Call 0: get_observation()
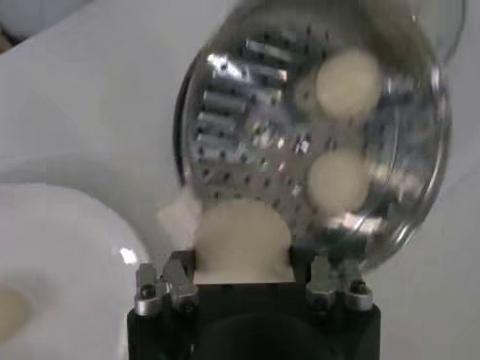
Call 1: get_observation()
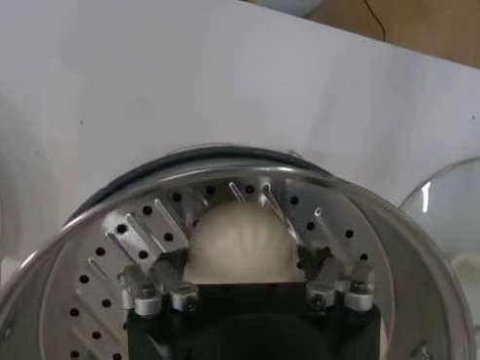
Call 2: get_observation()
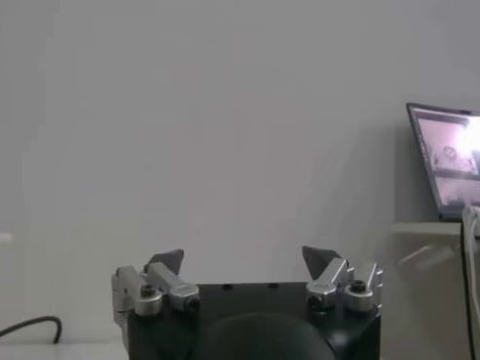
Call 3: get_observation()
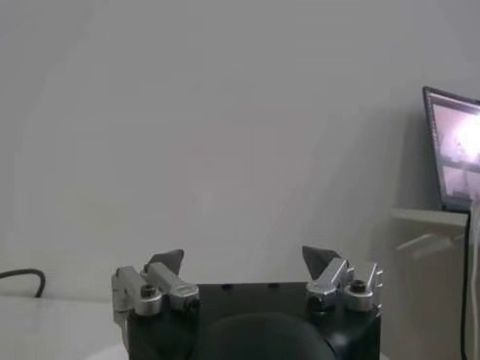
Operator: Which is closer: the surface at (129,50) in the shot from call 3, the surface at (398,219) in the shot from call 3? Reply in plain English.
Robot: When the surface at (129,50) in the shot from call 3 and the surface at (398,219) in the shot from call 3 are compared by distance to the camera, the closer is the surface at (129,50) in the shot from call 3.
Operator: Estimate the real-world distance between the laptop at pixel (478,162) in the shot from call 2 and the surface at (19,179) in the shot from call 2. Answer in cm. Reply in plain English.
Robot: The direct distance between the laptop at pixel (478,162) in the shot from call 2 and the surface at (19,179) in the shot from call 2 works out to 92 centimeters.
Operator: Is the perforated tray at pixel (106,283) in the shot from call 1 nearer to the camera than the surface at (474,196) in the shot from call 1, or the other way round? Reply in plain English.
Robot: Comparing the surface at (474,196) in the shot from call 1 with the perforated tray at pixel (106,283) in the shot from call 1, the nearer to the camera is the perforated tray at pixel (106,283) in the shot from call 1.
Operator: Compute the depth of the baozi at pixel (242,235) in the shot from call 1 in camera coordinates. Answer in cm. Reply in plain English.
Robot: The baozi at pixel (242,235) in the shot from call 1 is at a depth of 23 centimeters.
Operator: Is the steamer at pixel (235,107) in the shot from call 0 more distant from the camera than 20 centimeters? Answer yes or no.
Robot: yes
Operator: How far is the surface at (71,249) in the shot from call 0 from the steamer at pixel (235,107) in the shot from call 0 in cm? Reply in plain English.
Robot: The actual distance between the surface at (71,249) in the shot from call 0 and the steamer at pixel (235,107) in the shot from call 0 is close to 31 centimeters.
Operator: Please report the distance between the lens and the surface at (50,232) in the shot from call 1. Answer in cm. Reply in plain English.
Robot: Relative to the camera, the surface at (50,232) in the shot from call 1 sits at a depth of 37 centimeters.
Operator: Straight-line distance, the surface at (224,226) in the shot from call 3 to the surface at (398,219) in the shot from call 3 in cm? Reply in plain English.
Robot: Straight-line distance, the surface at (224,226) in the shot from call 3 to the surface at (398,219) in the shot from call 3: 40 centimeters.
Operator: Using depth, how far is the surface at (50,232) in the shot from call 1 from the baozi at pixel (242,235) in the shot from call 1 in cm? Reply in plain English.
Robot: In the real scene, the surface at (50,232) in the shot from call 1 and the baozi at pixel (242,235) in the shot from call 1 are separated by 26 centimeters, point to point.
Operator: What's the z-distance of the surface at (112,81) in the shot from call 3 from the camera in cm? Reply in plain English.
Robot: The camera sees the surface at (112,81) in the shot from call 3 at a depth of 55 centimeters.
